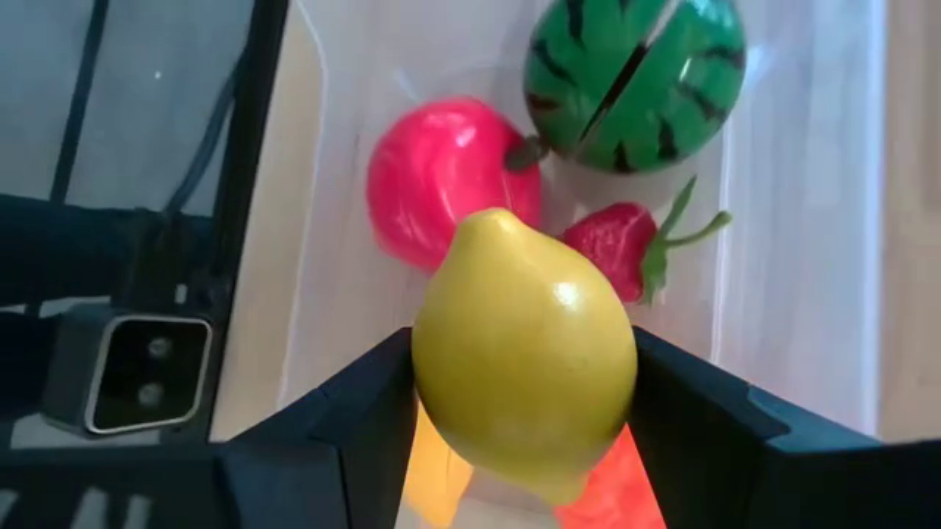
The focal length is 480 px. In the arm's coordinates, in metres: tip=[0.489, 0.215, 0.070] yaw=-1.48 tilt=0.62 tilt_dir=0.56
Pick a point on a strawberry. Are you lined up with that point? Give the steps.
Strawberry: pixel (615, 235)
Where the gripper would land if it went straight down: (521, 346)
Offset right in the image ~ 0.021 m
Offset up in the image ~ 0.035 m
Image right, in the arm's axes = (cos(yaw), sin(yaw)) = (cos(-1.48), sin(-1.48)) = (0.091, -0.996)
Image up, in the arm's axes = (-sin(yaw), cos(yaw)) = (0.996, 0.091)
Move = offset right * image right + offset up * image up = 0.021 * (0.091, -0.996) + 0.035 * (0.996, 0.091) = (0.037, -0.018) m
Goal = tip + move = (0.489, 0.215) + (0.037, -0.018) = (0.526, 0.197) m
Distance to move = sqrt(0.037**2 + (-0.018)**2) = 0.041 m
Lined up (within 0.02 m)? 0.041 >= 0.02, so no
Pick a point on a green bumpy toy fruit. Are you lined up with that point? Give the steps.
Green bumpy toy fruit: pixel (635, 60)
Where the gripper would land if it went straight down: (521, 346)
Offset right in the image ~ 0.029 m
Offset up in the image ~ 0.077 m
Image right, in the arm's axes = (cos(yaw), sin(yaw)) = (cos(-1.48), sin(-1.48)) = (0.091, -0.996)
Image up, in the arm's axes = (-sin(yaw), cos(yaw)) = (0.996, 0.091)
Move = offset right * image right + offset up * image up = 0.029 * (0.091, -0.996) + 0.077 * (0.996, 0.091) = (0.079, -0.022) m
Goal = tip + move = (0.489, 0.215) + (0.079, -0.022) = (0.568, 0.193) m
Distance to move = sqrt(0.079**2 + (-0.022)**2) = 0.082 m
Lined up (within 0.02 m)? 0.082 >= 0.02, so no
